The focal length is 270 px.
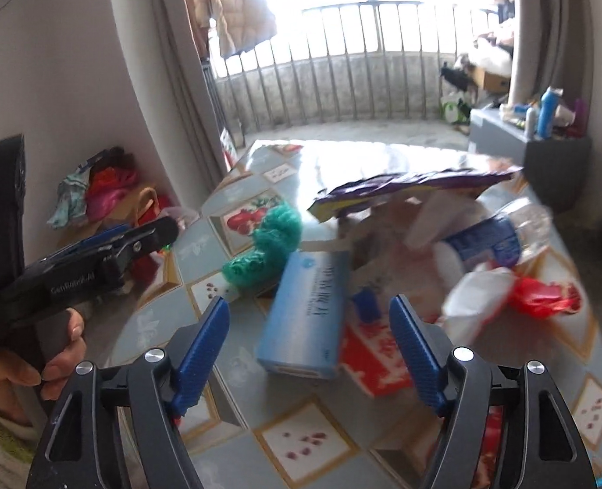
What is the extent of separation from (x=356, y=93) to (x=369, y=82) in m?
0.137

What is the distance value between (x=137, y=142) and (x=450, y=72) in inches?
68.99

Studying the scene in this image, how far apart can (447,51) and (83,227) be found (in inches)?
97.36

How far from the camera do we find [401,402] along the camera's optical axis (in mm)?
183

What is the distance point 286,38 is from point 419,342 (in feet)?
7.174

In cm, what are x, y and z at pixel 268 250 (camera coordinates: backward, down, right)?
(-29.6, 0.7, -3.5)

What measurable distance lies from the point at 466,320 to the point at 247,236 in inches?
12.18

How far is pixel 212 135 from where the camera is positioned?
3.821 ft

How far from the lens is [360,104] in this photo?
1.885 m

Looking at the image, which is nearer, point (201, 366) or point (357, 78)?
point (201, 366)

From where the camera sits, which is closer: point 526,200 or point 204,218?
point 526,200

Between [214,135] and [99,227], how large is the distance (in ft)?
2.199

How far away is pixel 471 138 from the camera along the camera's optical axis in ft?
2.990

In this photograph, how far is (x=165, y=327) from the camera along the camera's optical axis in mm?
282

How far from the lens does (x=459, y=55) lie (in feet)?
3.606

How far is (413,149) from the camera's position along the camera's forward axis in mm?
491

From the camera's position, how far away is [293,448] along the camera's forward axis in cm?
17.3

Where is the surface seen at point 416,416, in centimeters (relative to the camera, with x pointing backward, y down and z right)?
(-17.1, 13.9, 9.0)

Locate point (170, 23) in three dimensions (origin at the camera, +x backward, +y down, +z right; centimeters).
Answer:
(-79.3, -97.1, -59.7)

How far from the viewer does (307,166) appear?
510 millimetres

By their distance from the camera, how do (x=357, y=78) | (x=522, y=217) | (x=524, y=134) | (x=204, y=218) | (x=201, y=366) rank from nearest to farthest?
(x=201, y=366)
(x=522, y=217)
(x=204, y=218)
(x=524, y=134)
(x=357, y=78)

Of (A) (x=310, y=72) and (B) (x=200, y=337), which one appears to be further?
(A) (x=310, y=72)

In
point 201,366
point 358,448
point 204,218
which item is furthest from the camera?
point 204,218
